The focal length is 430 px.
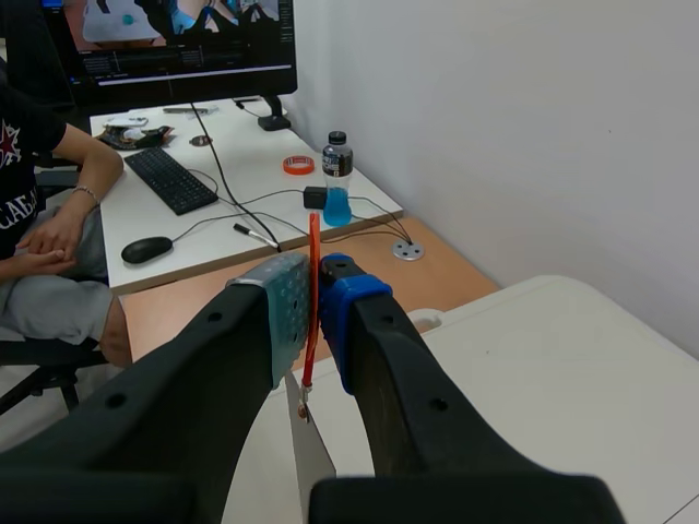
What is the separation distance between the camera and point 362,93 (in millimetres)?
1149

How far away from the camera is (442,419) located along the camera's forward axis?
0.06m

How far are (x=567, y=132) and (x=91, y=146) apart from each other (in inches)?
46.16

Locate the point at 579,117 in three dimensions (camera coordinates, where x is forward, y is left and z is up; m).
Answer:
(0.632, -0.334, 0.212)

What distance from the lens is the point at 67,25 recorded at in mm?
1005

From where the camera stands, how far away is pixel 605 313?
0.53 m

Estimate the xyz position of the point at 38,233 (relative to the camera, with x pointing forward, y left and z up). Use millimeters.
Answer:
(970, 729, 60)

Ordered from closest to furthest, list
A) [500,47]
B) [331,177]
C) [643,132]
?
[643,132] → [500,47] → [331,177]

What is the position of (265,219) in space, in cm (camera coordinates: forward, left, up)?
(104.4, 21.9, 9.6)

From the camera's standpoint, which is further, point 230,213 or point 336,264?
point 230,213

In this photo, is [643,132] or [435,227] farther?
[435,227]

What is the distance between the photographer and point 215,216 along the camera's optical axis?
105.0 centimetres

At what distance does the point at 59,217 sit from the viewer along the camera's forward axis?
3.319 feet

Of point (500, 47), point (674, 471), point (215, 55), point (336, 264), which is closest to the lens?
point (336, 264)

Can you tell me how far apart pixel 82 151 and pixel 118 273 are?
498mm

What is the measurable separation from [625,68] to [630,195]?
0.17 meters

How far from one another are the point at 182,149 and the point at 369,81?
2.129 ft

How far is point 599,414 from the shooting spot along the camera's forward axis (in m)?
0.42

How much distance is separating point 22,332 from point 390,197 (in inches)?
38.45

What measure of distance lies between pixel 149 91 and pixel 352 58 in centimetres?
55.9

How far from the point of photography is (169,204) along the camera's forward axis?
3.499 ft

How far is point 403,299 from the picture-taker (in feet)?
2.81

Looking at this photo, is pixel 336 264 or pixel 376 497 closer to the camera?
pixel 376 497
